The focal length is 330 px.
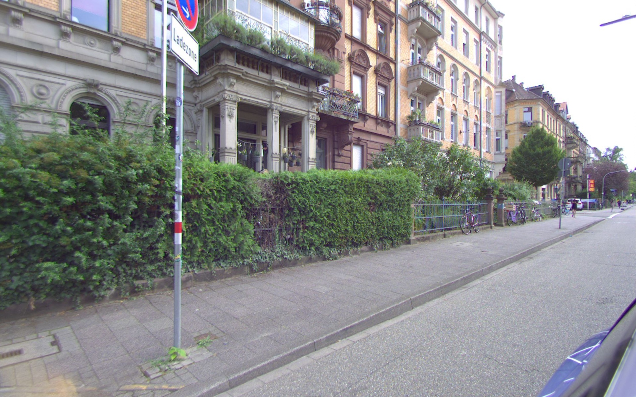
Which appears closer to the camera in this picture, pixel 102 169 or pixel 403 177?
pixel 102 169

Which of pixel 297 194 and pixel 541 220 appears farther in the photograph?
pixel 541 220

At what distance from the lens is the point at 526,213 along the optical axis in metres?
18.0

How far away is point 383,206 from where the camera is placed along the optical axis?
29.2ft

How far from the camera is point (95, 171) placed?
13.6 feet

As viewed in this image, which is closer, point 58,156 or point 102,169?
point 58,156

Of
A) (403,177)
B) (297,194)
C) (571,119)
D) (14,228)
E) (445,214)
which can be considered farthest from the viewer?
(571,119)

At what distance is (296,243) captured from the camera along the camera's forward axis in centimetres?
698

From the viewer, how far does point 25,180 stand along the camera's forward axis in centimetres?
368

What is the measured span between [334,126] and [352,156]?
6.63 feet

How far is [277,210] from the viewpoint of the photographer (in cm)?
665

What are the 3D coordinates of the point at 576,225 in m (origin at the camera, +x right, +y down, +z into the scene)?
(13.96, 1.55, 17.48)

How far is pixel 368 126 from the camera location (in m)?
18.3

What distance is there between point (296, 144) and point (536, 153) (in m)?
31.1

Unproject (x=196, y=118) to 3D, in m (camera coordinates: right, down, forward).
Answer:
(-4.10, -2.56, 11.54)

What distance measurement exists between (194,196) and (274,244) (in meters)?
1.89

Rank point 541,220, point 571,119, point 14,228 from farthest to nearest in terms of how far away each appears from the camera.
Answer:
point 571,119 > point 541,220 > point 14,228

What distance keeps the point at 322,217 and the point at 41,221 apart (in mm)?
4790

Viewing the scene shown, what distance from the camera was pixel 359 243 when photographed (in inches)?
325

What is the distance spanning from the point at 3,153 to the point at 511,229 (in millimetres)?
16272

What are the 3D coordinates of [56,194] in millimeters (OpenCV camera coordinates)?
(-3084, -5, 3938)

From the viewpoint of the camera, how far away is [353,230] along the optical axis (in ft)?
26.2

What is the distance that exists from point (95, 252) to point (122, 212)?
589 millimetres
